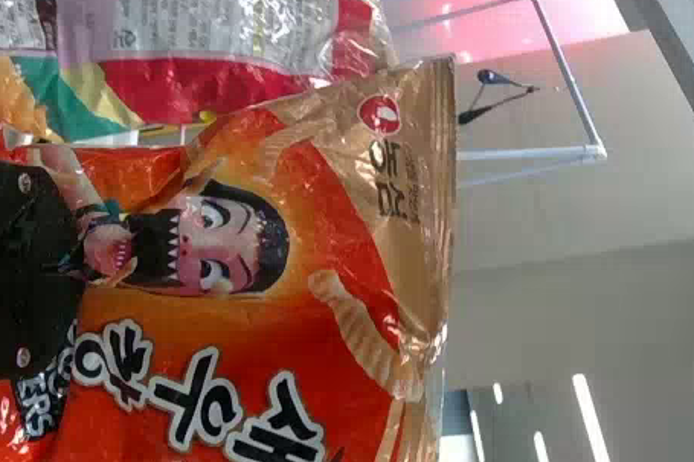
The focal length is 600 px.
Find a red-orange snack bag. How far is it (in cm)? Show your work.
Location: (249, 400)
Edges: (75, 343), (441, 343)
Span in the image = 441 - 75 = 366 px
Actual span ≈ 10.6 cm
Depth = focal length · actual span / span in the image = 600 · 10.6 / 366 = 17.4 cm
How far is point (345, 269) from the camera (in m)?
0.156
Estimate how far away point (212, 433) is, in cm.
16.8
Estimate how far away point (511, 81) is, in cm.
155.0
